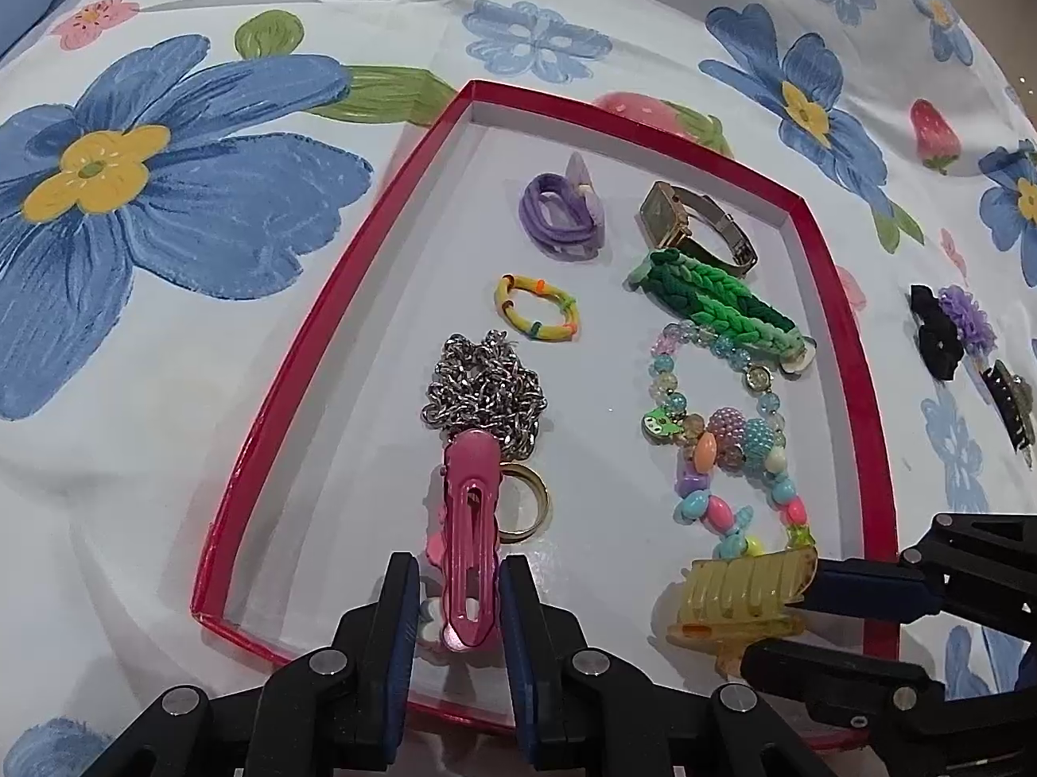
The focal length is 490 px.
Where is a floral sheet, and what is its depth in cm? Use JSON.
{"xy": [79, 290], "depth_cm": 14.1}
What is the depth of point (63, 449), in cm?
11.6
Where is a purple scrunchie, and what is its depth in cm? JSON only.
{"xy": [583, 229], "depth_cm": 18.7}
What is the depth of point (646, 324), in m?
0.185
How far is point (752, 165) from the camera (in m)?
0.255
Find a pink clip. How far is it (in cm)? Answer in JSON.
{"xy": [464, 548], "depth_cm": 12.4}
